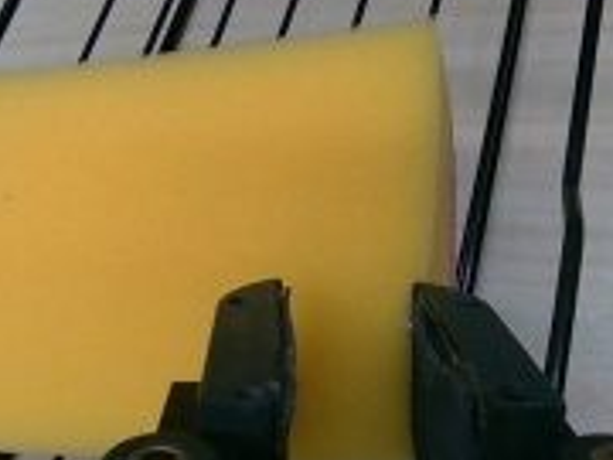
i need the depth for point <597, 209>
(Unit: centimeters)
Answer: 18.1 centimeters
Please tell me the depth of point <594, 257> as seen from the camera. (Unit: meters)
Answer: 0.176 meters
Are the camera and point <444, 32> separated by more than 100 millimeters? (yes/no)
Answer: yes
